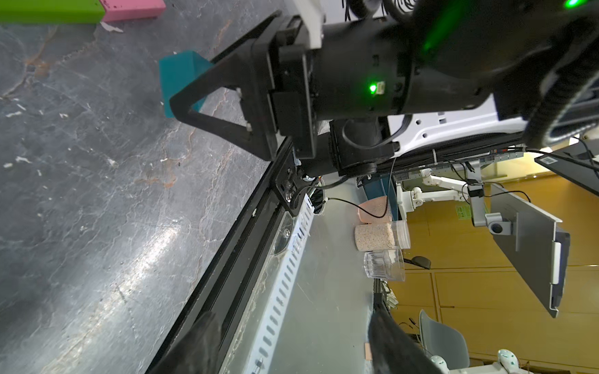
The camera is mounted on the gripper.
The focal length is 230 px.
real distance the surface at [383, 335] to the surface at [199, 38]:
31 centimetres
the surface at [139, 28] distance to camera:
20 centimetres
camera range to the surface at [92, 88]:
16 centimetres
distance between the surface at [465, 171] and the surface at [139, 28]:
71 centimetres
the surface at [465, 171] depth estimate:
61 centimetres
